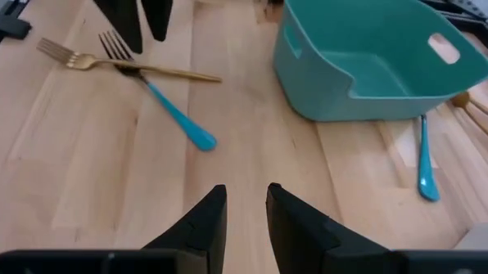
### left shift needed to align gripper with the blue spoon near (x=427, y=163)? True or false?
false

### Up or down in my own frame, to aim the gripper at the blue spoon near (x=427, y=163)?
down

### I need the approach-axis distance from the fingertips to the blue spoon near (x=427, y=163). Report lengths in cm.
16.2

